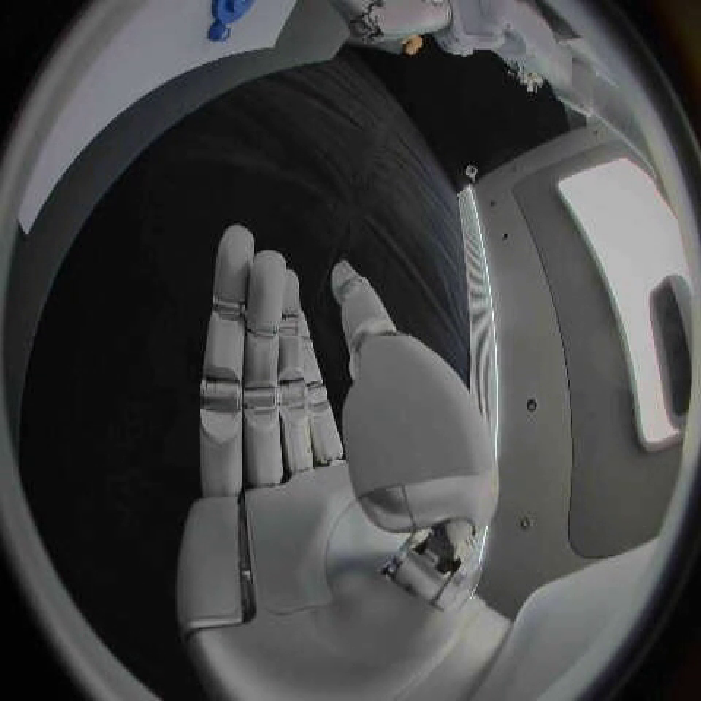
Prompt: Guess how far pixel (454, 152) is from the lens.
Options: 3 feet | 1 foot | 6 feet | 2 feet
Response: 6 feet

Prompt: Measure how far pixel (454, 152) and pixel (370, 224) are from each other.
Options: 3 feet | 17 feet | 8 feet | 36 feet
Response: 8 feet

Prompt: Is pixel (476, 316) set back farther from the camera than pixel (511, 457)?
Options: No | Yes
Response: Yes

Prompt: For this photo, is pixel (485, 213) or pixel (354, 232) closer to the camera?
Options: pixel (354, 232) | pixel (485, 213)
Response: pixel (354, 232)

